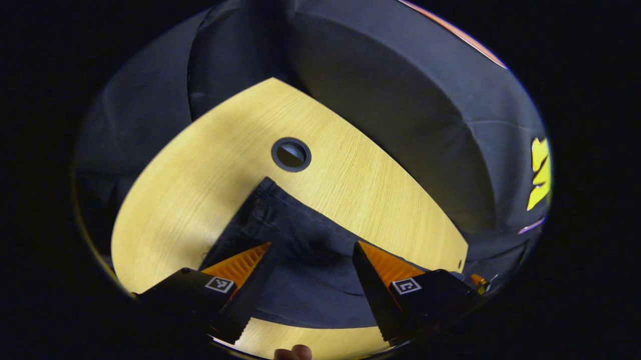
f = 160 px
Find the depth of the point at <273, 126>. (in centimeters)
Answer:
20.5 centimeters
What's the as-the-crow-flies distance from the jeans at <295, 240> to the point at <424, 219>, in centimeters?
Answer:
31.6 centimeters
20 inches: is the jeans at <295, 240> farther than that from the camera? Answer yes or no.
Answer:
No
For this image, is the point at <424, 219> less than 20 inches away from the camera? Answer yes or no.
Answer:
Yes
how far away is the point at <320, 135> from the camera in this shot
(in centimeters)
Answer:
24.2 centimeters
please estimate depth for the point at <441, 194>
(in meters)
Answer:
0.336 meters
